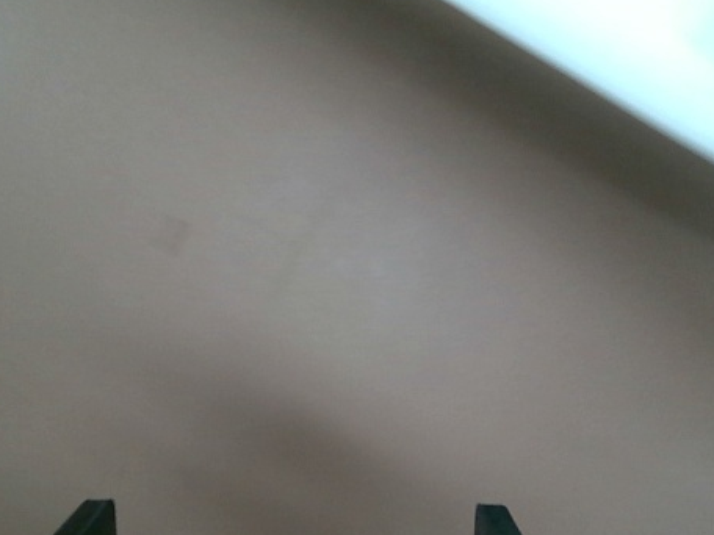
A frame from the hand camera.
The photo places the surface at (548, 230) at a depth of 0.49m.
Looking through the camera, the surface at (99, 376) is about 0.47m away.
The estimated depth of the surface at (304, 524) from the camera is 0.46m.
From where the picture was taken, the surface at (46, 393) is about 0.47m away.
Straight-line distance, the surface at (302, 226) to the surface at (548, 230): 0.19m.
